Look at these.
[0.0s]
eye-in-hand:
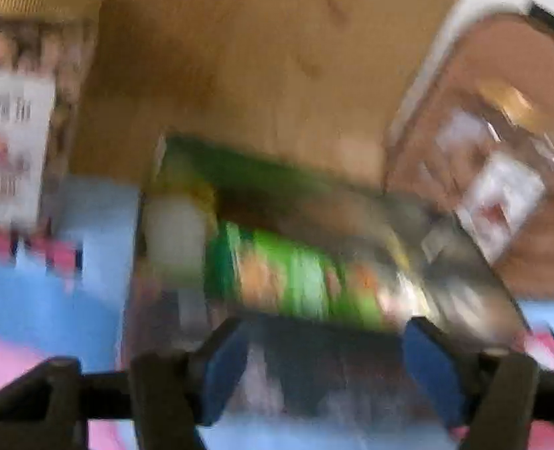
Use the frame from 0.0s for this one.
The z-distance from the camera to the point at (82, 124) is 368 mm.
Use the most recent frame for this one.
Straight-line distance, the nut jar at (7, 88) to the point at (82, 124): 160 mm.
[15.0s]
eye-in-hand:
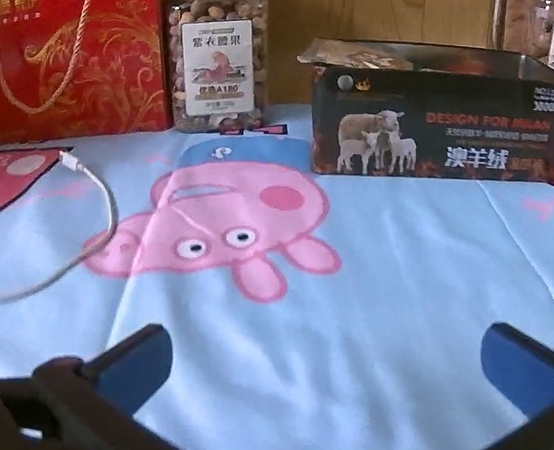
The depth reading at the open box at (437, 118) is 337 mm.
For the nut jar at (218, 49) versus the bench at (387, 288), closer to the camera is the bench.
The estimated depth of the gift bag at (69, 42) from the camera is 409 mm.
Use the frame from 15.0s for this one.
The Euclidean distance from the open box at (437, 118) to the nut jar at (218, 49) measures 202 mm.
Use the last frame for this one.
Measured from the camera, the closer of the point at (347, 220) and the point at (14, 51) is the point at (347, 220).
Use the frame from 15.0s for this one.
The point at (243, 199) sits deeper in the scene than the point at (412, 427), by 153 mm.
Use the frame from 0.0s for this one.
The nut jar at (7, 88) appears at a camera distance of 210 mm.
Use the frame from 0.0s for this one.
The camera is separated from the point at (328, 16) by 369 mm.
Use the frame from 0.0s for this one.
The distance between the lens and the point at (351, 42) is 390 mm.
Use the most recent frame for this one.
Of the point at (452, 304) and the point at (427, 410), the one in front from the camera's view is the point at (427, 410).
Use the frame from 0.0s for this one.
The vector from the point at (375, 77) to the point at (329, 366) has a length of 287 mm.
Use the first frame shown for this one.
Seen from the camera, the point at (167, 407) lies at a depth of 79 mm.
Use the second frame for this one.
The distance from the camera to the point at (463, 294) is 251 mm.
